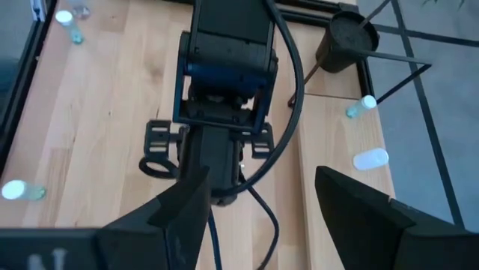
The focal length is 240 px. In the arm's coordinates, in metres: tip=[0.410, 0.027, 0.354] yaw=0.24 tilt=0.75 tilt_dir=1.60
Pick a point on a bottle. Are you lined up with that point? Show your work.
Bottle: pixel (364, 104)
Where the gripper would land if it went straight down: (207, 214)
Error right in the image ≈ 0.283 m
Error up in the image ≈ 0.198 m
Image right, in the arm's axes = (cos(yaw), sin(yaw)) = (cos(0.24), sin(0.24)) = (0.971, 0.238)
Image up, in the arm's axes = (-sin(yaw), cos(yaw)) = (-0.238, 0.971)
Move = error right × image right + error up × image up = 0.283 × (0.971, 0.238) + 0.198 × (-0.238, 0.971) = (0.228, 0.260) m
Target = tip + move = (0.410, 0.027) + (0.228, 0.260) = (0.638, 0.287) m
Length of the move = √(0.228² + 0.260²) = 0.346 m
Lined up (within 0.02 m)? 0.346 ≥ 0.02, so no
